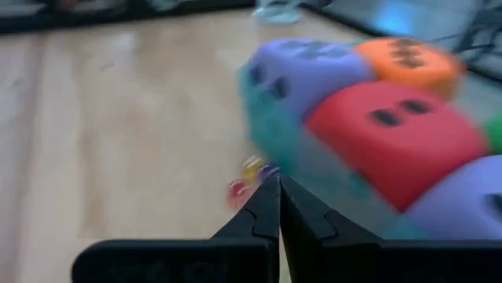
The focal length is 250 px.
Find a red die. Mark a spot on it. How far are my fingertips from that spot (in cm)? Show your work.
Where the fingertips would meet: at (277, 187), depth ≈ 10.9 cm
Red die: at (392, 134), depth ≈ 13.2 cm
Ahead = object depth - fingertip depth = 13.2 - 10.9 = 2.3 cm
Right of the fingertips ≈ 6.3 cm
Down from the fingertips ≈ -2.3 cm
Distance = sqrt(ahead^2 + right^2 + down^2) = sqrt(2.3^2 + 6.3^2 + (-2.3)^2) = 7.1 cm
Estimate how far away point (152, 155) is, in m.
0.235
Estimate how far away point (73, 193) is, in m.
0.200
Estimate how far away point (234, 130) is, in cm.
26.7
